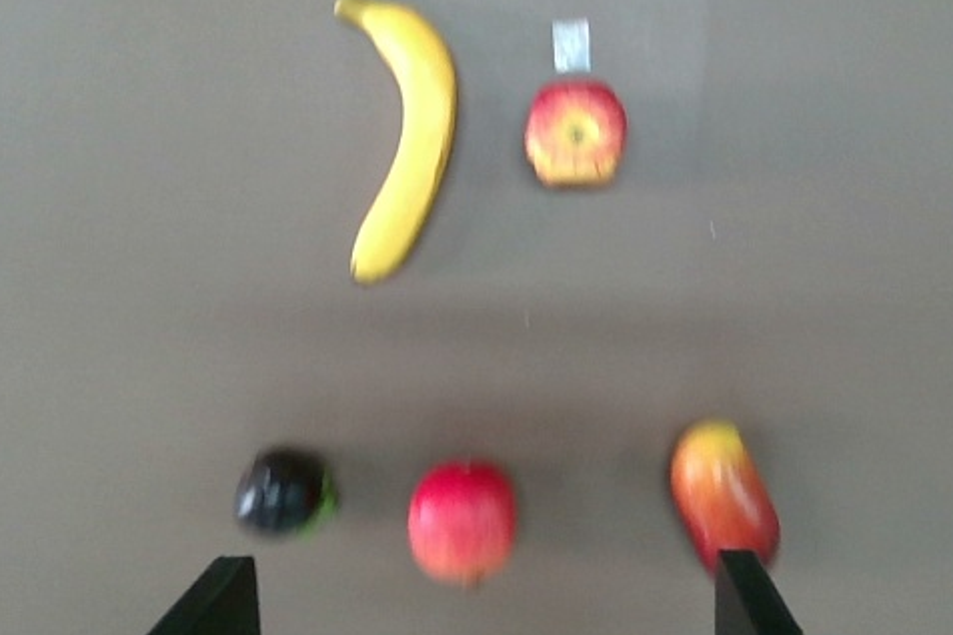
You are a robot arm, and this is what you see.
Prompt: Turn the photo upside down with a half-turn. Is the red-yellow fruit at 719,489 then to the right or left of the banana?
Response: left

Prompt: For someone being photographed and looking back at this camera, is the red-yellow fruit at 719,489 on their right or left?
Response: left

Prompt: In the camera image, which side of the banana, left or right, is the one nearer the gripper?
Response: right

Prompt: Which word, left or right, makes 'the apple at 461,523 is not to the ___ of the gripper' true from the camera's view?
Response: right

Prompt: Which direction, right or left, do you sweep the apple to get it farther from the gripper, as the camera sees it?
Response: left

